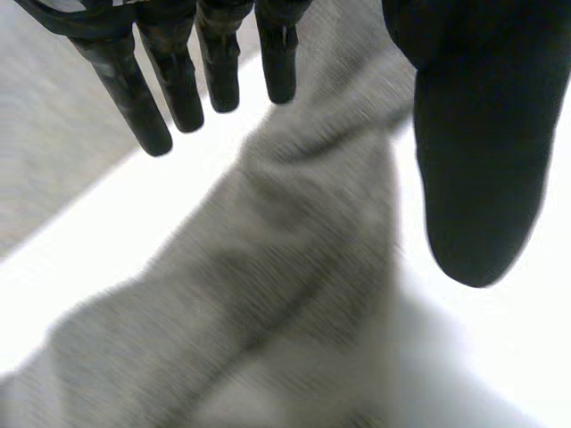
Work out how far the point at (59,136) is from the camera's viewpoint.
I'd estimate 0.636 meters.
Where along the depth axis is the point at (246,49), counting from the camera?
0.800 meters, roughly.
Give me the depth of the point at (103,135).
The depth is 0.677 meters.
